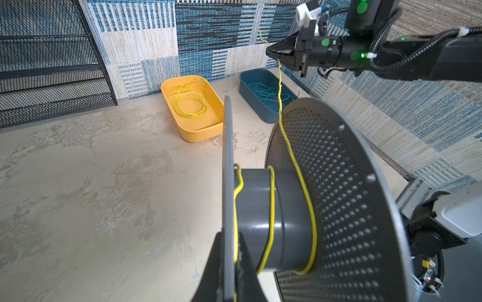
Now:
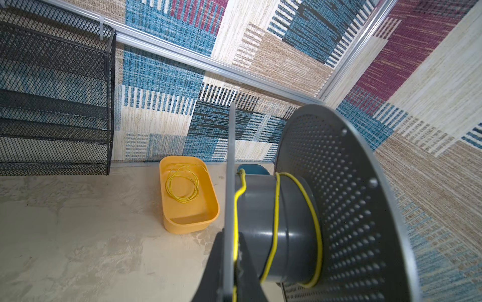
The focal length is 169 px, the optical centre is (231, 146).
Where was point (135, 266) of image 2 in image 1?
[170, 170]
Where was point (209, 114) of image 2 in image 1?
[193, 21]
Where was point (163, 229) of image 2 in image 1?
[183, 141]
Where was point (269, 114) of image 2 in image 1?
[262, 2]
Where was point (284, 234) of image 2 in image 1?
moved
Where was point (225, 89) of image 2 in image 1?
out of view
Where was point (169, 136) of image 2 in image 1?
[160, 60]
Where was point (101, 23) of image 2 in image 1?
out of view
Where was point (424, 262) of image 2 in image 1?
[438, 108]
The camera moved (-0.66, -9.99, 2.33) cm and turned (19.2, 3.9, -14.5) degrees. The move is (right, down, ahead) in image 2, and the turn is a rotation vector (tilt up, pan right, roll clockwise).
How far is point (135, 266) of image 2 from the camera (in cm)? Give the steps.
Same point in image 1: (170, 170)
Lens distortion: small, but non-square pixels can throw off triangulation
Depth by eye ≈ 38.8 cm
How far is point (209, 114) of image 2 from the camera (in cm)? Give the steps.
Same point in image 1: (193, 21)
Lens distortion: small, but non-square pixels can throw off triangulation
Depth by eye ≈ 63.2 cm
